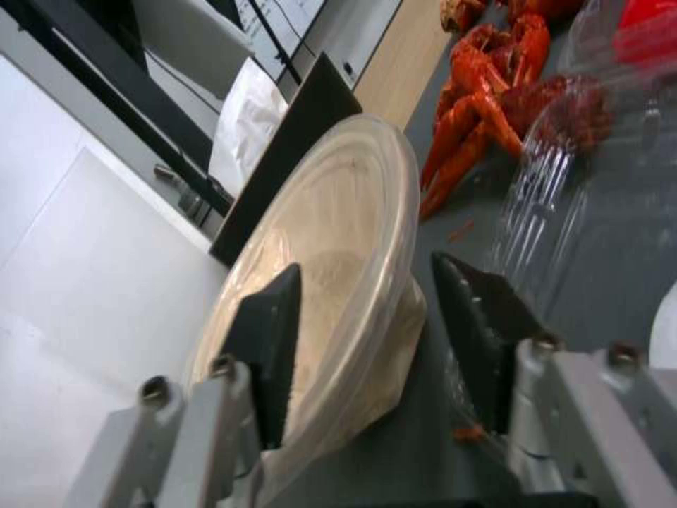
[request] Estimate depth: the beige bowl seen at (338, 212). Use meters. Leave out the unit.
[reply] 0.200
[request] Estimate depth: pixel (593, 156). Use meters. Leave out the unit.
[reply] 0.125
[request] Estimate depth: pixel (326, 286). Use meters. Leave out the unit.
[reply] 0.210
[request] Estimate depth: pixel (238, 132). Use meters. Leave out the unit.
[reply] 0.428
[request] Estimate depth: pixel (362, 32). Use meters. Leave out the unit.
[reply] 2.745
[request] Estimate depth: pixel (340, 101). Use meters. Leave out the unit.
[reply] 0.428
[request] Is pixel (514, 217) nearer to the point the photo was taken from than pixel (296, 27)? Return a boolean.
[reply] true
